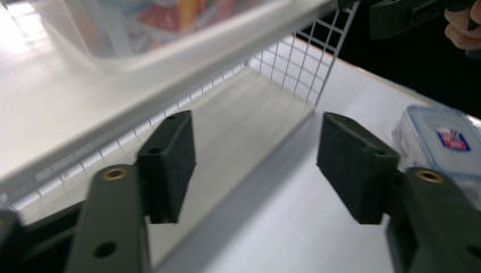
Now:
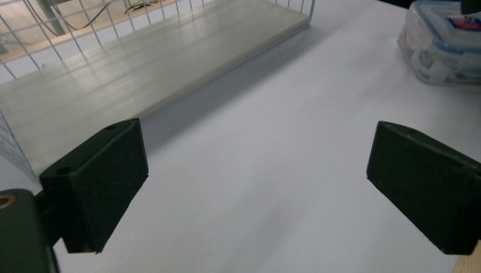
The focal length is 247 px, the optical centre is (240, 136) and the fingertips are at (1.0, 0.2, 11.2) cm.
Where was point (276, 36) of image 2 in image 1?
[288, 134]
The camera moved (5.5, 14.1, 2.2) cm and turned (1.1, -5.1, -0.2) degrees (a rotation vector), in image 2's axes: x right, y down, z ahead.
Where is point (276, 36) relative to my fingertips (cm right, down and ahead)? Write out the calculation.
Match in image 1: (288, 134)
Lens distortion: small
With the camera's turn undone = (288, 134) rotated by (-1.1, 5.1, 0.2) degrees = (311, 139)
Disparity in y = 139 - 36 = 103 px
Pixels from centre = 139 - 136 = 3 px
Depth = (focal length * move down - pixels from centre * move ahead) / disparity = (247 * 14.1 - 3 * 2.2) / 103 = (3482.7 - 6.6) / 103 = 3476.1 / 103 = 33.7 cm
Right of the camera = (x - centre x) * depth / focal length = (276 - 240) * 33.7 / 247 = 4.9 cm
Down from the camera = (y - centre y) * depth / focal length = (36 - 136) * 33.7 / 247 = -13.6 cm
Offset = (right, down, depth) - fingertips = (4.9, -13.6, 33.7) - (1.0, 0.2, 11.2) = (3.9, -13.8, 22.5) cm
If I closed now, would that point be between the fingertips? no
